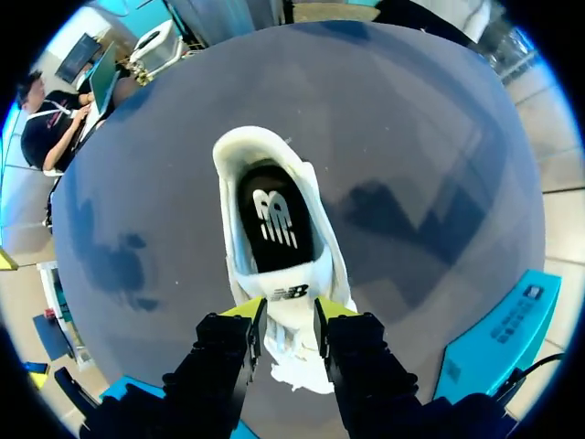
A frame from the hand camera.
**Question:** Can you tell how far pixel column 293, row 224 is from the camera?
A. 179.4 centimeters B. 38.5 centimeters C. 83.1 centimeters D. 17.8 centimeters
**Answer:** D

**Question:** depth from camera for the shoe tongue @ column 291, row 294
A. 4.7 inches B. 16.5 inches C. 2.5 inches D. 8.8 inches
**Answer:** A

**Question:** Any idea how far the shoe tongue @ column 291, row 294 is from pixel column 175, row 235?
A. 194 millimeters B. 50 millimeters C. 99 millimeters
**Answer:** A

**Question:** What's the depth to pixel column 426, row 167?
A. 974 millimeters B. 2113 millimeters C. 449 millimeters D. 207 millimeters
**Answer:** D

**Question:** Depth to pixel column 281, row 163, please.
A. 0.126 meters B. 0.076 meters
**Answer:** A

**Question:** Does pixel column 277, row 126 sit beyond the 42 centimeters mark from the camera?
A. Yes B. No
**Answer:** B

